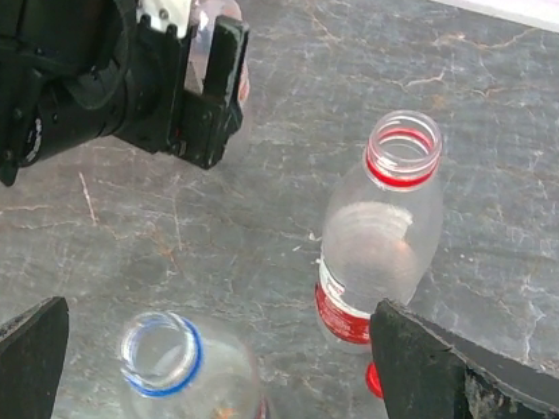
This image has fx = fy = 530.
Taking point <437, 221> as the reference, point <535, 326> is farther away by 14.6 cm.
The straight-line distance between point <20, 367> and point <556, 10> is 64.2 cm.
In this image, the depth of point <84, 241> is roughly 47.3 cm.
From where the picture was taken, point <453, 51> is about 57.9 cm away.
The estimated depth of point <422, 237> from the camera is 26.9 cm.
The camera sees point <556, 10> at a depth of 59.4 cm.
